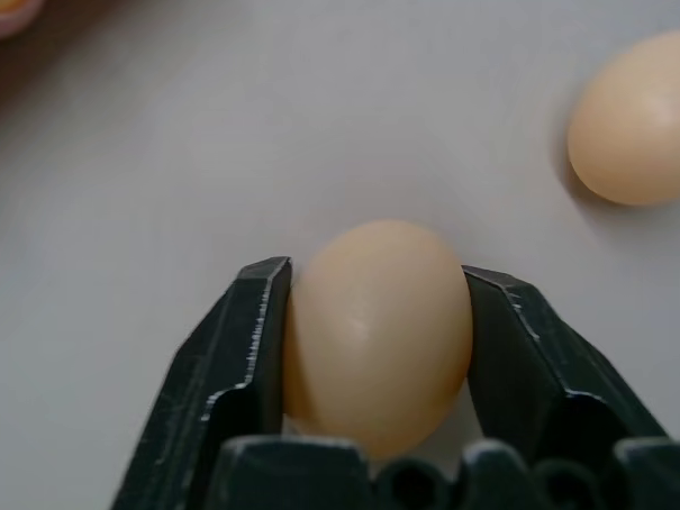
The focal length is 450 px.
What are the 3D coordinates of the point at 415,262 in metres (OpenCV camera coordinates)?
(0.014, 0.001, 0.083)

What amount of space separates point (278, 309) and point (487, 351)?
0.038 metres

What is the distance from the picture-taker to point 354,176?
119 mm

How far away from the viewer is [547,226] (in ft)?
0.394

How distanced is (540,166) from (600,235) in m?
0.025

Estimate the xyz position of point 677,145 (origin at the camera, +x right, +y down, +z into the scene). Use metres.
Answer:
(0.076, -0.025, 0.099)

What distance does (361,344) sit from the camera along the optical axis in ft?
0.245

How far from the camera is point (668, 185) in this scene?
10.5 centimetres

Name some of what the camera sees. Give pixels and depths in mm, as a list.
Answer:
- loose egg (377,329): 75 mm

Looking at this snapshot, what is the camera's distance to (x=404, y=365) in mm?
75

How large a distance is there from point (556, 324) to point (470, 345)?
0.020 metres

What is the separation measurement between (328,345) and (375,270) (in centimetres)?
1.6

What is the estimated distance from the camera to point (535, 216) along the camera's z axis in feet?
0.395

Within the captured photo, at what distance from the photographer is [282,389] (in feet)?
0.265

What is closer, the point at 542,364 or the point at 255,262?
the point at 542,364

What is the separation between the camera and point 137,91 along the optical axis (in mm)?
120

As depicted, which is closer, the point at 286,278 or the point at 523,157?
the point at 286,278

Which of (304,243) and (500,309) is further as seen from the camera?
(304,243)
